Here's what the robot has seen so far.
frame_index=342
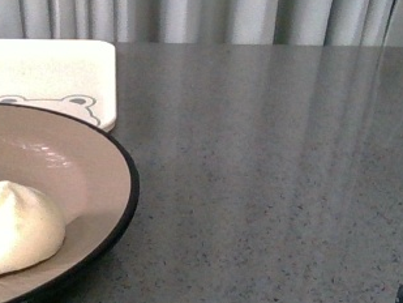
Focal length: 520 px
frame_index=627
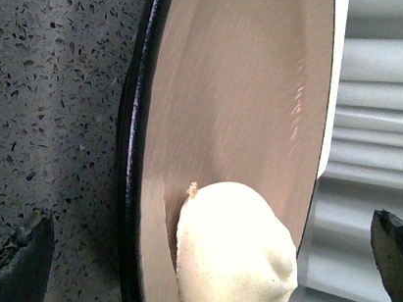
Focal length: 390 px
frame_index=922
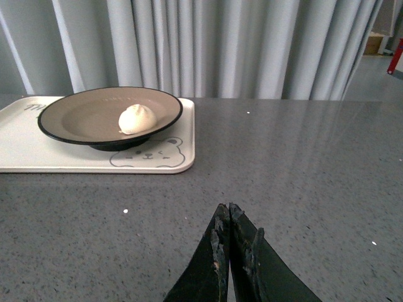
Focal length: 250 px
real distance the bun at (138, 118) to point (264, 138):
230 millimeters
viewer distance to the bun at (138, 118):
377 millimeters
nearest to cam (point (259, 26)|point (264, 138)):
point (264, 138)
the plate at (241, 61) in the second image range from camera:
199 millimeters
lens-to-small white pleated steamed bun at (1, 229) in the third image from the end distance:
219 millimeters
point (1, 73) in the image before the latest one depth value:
99 millimeters
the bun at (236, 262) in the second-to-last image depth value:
127 millimeters
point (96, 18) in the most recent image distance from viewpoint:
544 millimeters
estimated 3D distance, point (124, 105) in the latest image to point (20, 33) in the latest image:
291 millimeters
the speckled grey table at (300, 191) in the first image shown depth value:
397 millimeters
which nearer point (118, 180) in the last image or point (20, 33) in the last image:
point (118, 180) in the last image
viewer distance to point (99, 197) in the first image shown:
294 millimeters
